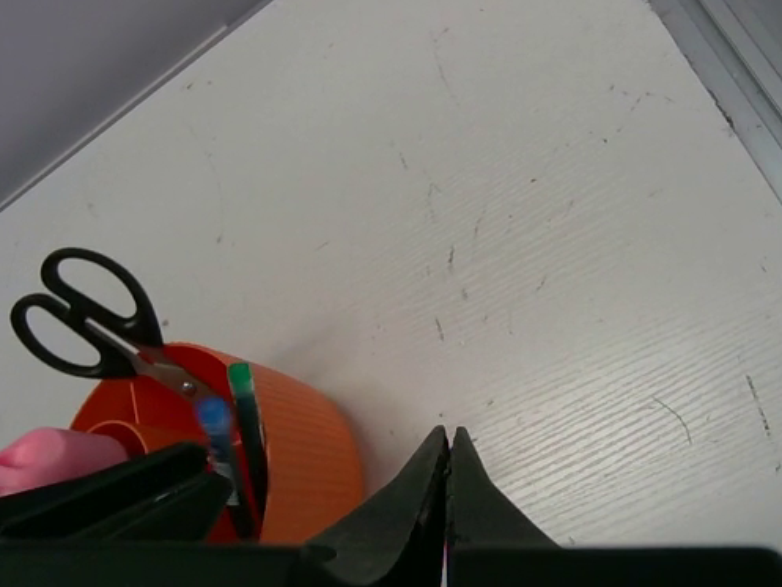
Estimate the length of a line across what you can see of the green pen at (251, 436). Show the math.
True size ≈ 6.2 cm
Opposite edges: (236, 362), (265, 498)
Size in the image = √((265 − 236)² + (498 − 362)²) = 139 px
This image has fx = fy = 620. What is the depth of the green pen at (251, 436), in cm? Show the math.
Distance = focal length × true size ÷ size in the image = 620 × 6.2 ÷ 139 = 27.7 cm
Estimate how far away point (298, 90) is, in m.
0.451
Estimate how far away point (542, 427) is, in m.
0.320
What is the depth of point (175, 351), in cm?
30.8
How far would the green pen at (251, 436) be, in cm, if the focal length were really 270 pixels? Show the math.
Distance = focal length × true size ÷ size in the image = 270 × 6.2 ÷ 139 = 12.0 cm
